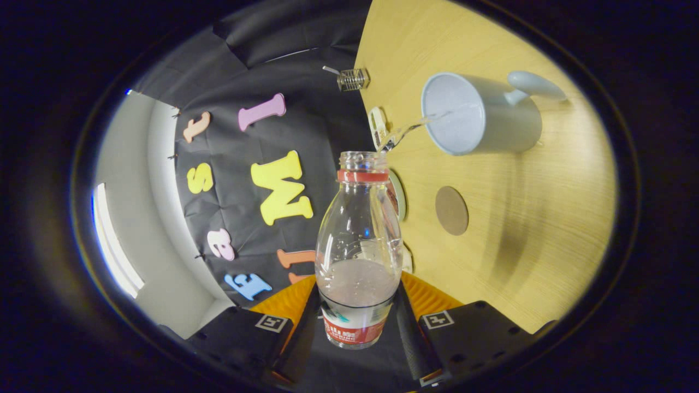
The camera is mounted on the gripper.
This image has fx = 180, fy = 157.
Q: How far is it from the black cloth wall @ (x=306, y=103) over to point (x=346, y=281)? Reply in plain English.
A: Estimated: 93.7 cm.
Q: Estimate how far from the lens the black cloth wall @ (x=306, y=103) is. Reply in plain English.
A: 75.5 cm or so.
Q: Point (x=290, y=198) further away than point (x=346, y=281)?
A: yes
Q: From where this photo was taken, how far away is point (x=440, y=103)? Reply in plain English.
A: Roughly 11.5 cm from the viewpoint.
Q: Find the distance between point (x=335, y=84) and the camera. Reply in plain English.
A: Depth: 75.4 cm.
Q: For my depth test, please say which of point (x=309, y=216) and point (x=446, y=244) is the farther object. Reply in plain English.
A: My answer is point (x=309, y=216).
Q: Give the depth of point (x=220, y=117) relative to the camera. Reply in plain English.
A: Roughly 70.8 cm from the viewpoint.
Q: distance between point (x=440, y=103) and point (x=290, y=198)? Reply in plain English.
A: I get 80.1 cm.
